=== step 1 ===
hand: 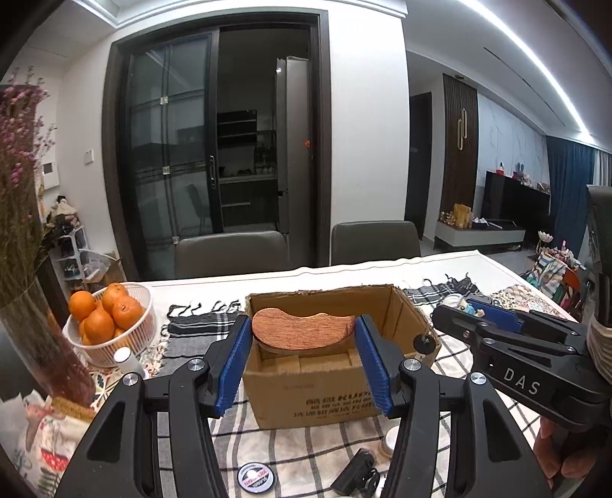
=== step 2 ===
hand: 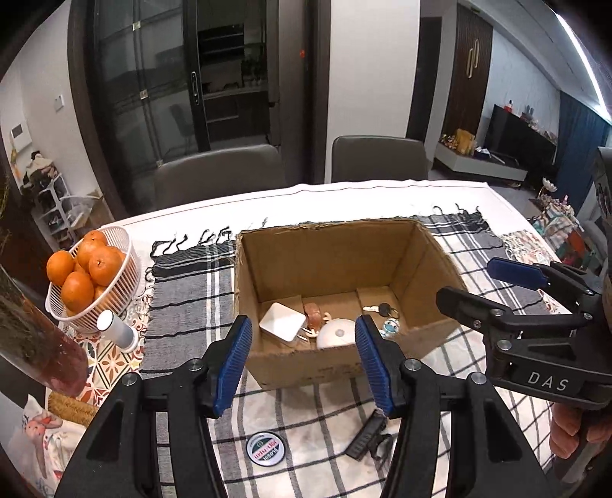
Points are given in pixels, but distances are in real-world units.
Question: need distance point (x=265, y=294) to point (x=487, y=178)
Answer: about 324.0 centimetres

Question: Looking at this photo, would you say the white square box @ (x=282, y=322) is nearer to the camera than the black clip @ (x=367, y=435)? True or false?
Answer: false

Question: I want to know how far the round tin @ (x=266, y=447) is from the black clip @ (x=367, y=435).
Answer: about 11.9 centimetres

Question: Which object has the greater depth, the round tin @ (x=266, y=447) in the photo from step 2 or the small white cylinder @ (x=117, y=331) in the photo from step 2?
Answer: the small white cylinder

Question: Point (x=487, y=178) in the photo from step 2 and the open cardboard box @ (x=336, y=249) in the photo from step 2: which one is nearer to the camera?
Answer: the open cardboard box @ (x=336, y=249) in the photo from step 2

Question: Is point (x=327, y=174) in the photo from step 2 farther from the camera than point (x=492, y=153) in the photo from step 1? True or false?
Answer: false

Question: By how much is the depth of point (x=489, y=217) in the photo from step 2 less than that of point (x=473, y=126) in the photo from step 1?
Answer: 149.0 centimetres

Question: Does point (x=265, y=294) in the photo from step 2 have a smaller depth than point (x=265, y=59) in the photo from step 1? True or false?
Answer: true

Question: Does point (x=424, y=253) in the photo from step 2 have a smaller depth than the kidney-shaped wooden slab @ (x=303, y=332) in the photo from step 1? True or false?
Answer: false

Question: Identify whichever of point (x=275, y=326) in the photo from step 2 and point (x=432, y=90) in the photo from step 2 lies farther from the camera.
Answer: point (x=432, y=90) in the photo from step 2

